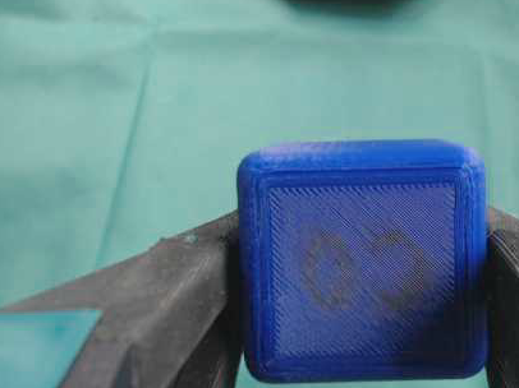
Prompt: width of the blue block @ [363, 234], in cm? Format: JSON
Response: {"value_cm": 4.2}

